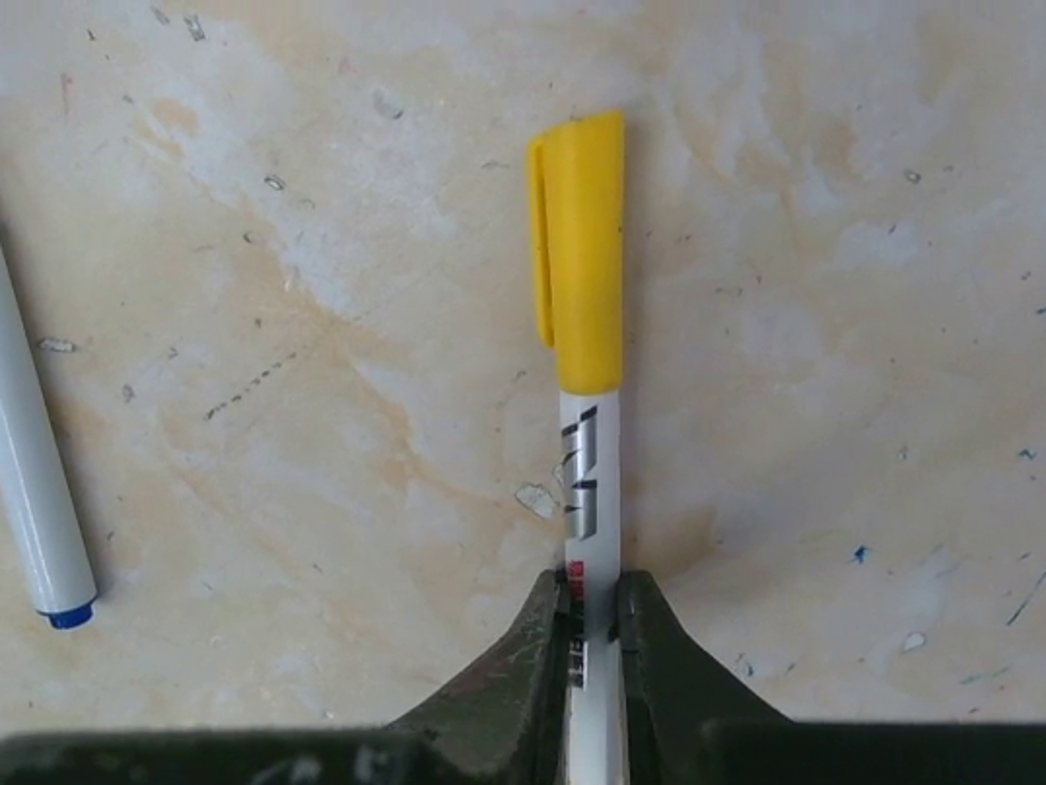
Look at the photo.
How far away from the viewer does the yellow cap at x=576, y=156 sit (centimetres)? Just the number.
10.9
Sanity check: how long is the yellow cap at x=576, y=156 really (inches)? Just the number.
1.6
